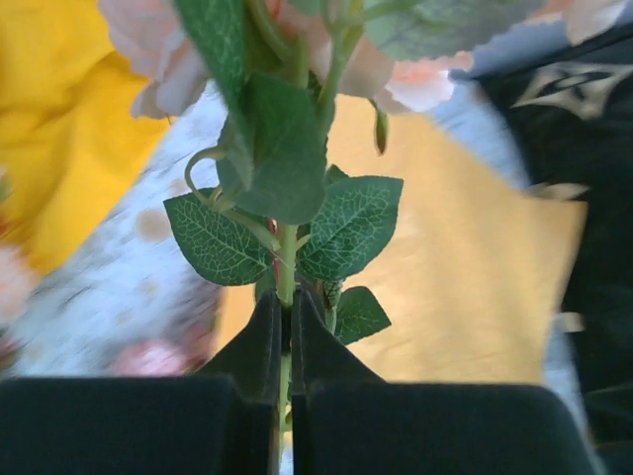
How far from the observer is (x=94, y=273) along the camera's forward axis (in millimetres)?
407

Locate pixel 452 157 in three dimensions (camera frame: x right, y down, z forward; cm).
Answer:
(22.6, -13.3, 72.3)

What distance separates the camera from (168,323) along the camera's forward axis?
1.409 ft

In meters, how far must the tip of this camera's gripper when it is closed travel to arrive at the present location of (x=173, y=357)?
0.321

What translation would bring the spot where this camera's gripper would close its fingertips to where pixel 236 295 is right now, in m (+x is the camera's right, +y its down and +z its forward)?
(-0.080, 0.045, 0.325)

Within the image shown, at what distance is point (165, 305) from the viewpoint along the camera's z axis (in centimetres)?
43.3

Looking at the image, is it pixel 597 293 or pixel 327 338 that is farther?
pixel 597 293

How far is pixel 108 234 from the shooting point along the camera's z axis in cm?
42.4

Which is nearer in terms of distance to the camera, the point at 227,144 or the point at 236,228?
the point at 227,144

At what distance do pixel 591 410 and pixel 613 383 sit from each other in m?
0.058

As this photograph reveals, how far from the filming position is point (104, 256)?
1.364 ft

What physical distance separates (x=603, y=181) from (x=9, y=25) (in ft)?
2.637

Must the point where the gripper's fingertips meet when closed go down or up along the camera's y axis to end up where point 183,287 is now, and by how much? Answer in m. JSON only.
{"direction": "down", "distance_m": 0.033}

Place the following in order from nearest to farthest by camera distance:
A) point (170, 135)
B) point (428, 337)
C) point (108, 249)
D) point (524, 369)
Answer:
point (108, 249), point (170, 135), point (428, 337), point (524, 369)

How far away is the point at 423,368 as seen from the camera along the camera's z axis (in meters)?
0.578

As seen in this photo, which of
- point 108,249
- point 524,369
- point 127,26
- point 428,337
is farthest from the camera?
point 524,369

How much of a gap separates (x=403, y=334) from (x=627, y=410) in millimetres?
415

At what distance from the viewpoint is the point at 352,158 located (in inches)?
24.17

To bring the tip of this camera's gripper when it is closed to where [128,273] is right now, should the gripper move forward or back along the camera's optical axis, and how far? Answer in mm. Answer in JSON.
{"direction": "forward", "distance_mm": 274}

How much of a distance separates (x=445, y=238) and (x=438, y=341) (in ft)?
0.525

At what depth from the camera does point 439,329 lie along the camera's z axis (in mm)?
612

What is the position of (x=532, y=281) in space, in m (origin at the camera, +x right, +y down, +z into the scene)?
(0.371, 0.076, 0.747)

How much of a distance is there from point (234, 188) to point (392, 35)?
1.85 inches

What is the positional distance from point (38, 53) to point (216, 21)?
36.6cm

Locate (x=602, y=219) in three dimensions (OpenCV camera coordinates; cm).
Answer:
(45.9, -2.9, 70.0)

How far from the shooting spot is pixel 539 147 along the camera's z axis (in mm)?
767

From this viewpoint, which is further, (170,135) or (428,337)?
(428,337)
